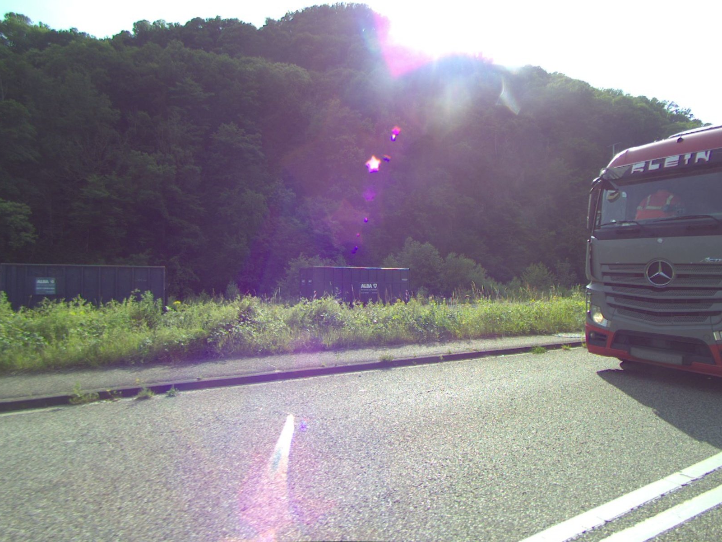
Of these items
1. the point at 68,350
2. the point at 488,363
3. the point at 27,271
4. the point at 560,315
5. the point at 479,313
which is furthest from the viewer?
the point at 27,271

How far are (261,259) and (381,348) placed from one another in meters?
69.8

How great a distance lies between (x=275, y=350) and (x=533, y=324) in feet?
22.7

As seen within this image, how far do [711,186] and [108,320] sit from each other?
1118 centimetres

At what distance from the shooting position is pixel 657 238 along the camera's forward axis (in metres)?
7.24

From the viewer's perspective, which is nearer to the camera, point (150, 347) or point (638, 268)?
point (150, 347)

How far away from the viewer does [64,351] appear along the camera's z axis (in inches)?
242

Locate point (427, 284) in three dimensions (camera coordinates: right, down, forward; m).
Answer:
(6.67, 1.31, 45.46)

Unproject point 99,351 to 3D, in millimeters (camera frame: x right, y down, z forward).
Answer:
(-3775, 1112, 6264)

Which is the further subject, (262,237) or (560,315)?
(262,237)

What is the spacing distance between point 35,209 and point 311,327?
7670 centimetres

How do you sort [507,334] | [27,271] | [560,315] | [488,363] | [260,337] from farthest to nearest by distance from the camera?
[27,271], [560,315], [507,334], [260,337], [488,363]

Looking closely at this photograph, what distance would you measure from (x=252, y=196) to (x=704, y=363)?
7650cm

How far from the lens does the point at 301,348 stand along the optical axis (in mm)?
7587

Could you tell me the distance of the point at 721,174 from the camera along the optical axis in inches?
322

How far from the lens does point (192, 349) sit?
6.84 meters

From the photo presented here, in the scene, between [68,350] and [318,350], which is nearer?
[68,350]

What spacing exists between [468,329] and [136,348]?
6.80m

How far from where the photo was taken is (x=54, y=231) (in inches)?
2574

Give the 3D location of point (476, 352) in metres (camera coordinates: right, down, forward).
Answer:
(2.07, 1.41, 8.09)

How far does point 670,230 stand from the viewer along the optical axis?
713 cm

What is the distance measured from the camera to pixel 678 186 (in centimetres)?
828

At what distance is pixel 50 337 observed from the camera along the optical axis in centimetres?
656
